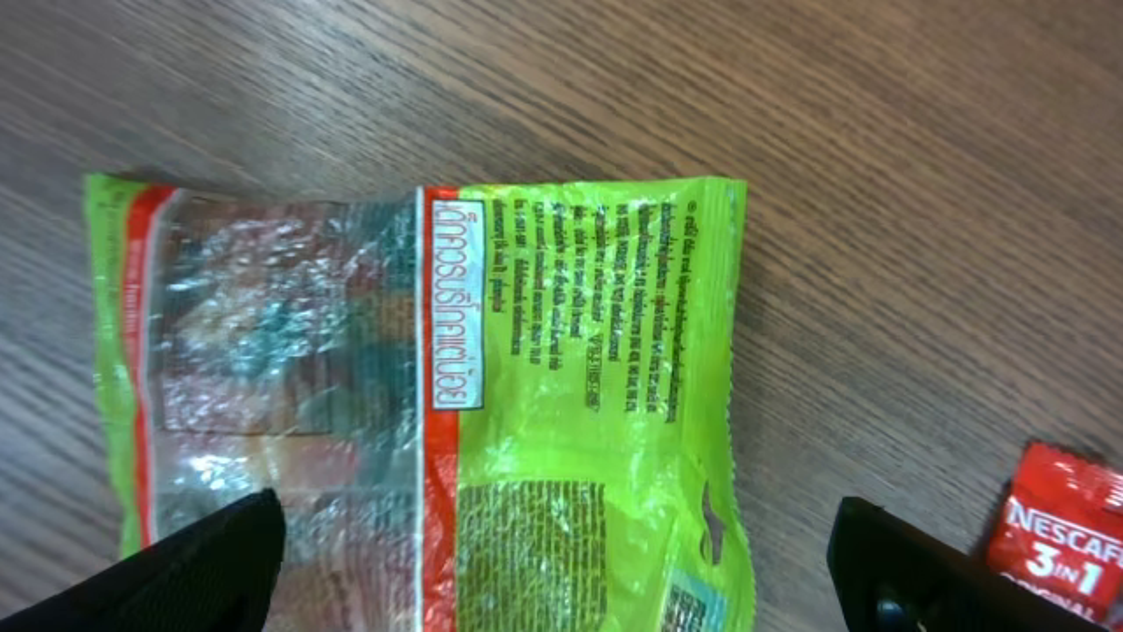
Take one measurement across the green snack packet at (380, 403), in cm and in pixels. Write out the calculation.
Actual size ≈ 16.6 cm
Edge pixels: (102, 403), (724, 405)
Size in pixels = √((724 − 102)² + (405 − 403)²) = 622 px
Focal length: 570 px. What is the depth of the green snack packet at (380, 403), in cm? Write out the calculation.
Distance from the camera = focal length × actual size / size in pixels = 570 × 16.6 / 622 = 15.2 cm
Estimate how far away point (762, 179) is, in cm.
15.0
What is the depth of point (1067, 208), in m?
0.15
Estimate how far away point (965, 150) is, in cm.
14.9
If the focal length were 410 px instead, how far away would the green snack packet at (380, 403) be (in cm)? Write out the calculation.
Distance from the camera = focal length × actual size / size in pixels = 410 × 16.6 / 622 = 10.9 cm
